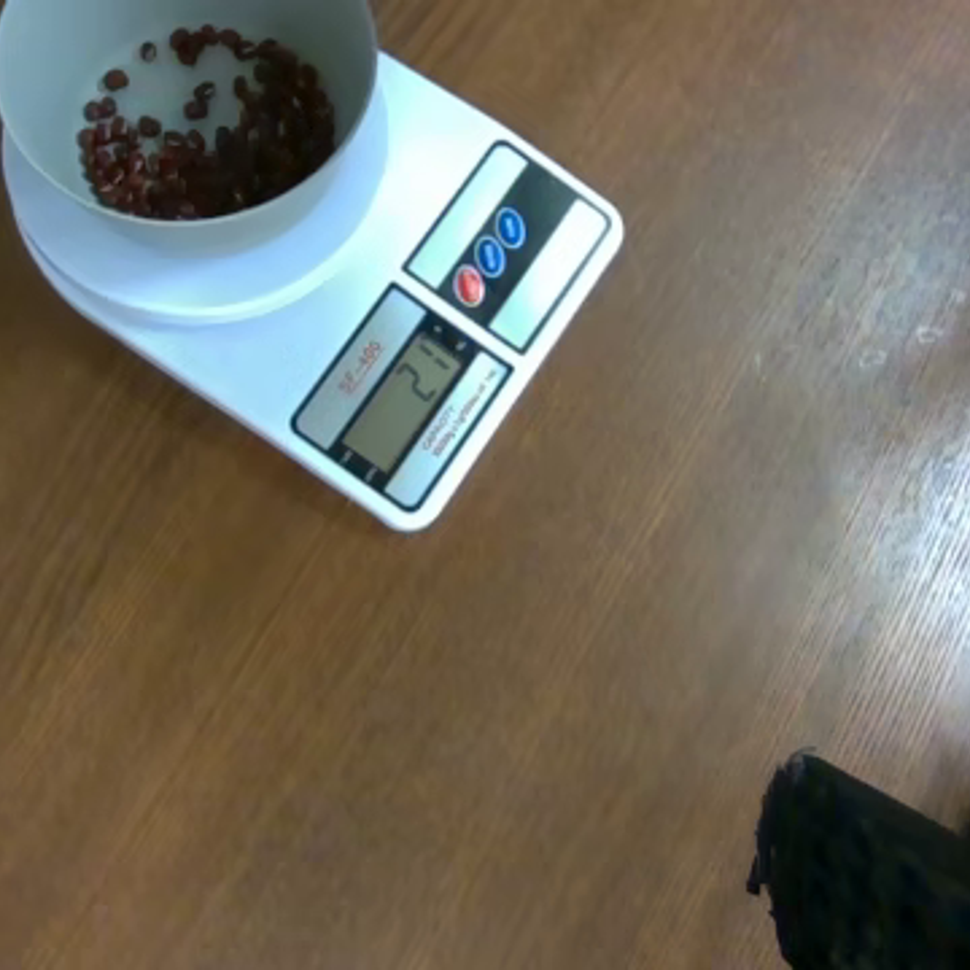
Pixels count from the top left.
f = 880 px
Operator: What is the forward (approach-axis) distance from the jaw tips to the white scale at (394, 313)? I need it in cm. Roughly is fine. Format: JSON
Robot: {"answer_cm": 25}
